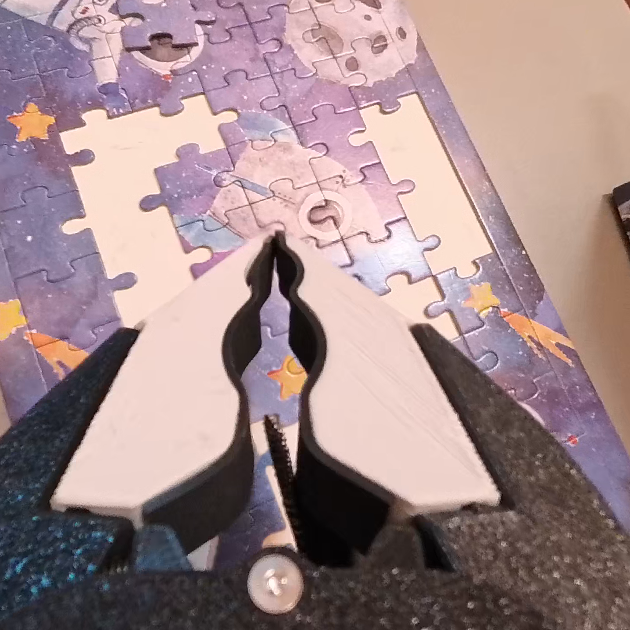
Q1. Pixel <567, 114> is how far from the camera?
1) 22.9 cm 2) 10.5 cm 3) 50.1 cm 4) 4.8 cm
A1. 1

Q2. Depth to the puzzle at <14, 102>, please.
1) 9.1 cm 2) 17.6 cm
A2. 2

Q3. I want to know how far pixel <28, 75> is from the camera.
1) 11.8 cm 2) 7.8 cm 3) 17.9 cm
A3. 3

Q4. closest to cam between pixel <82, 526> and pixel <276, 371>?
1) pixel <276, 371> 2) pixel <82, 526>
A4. 2

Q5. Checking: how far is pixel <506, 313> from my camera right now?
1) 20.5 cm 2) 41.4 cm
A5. 1

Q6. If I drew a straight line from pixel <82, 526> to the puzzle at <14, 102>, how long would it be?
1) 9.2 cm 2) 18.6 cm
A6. 2

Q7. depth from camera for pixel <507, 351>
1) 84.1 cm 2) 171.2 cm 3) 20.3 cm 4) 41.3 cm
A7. 3

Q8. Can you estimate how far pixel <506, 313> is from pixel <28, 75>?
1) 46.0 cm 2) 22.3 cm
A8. 2

